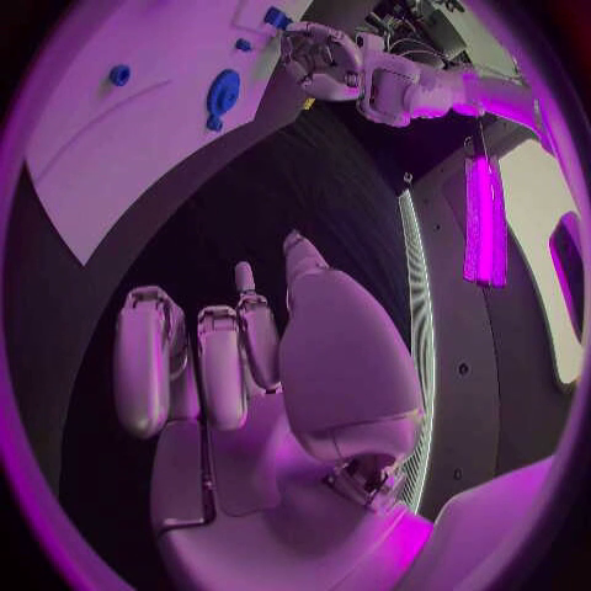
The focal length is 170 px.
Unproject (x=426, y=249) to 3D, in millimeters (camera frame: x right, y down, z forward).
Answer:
(1529, -418, 1480)

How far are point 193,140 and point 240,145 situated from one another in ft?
0.697

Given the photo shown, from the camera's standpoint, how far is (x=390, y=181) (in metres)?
2.293

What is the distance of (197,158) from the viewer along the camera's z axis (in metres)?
0.233

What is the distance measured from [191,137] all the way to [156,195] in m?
0.087

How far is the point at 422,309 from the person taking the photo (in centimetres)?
125.9

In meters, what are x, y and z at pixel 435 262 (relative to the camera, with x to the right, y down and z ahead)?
(1.489, -0.271, 1.322)

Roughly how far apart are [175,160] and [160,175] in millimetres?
29

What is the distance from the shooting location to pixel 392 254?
141.4 centimetres

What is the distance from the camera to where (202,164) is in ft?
0.860

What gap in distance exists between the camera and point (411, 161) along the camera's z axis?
190.1cm

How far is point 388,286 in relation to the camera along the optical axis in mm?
1202

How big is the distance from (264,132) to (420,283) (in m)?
1.736

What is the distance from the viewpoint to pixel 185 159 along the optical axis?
0.207 m

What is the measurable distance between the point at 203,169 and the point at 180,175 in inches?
2.93

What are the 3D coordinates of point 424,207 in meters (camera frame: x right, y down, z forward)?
(1.814, -0.962, 1.714)

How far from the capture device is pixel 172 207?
0.252m

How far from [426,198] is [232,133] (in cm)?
261.2
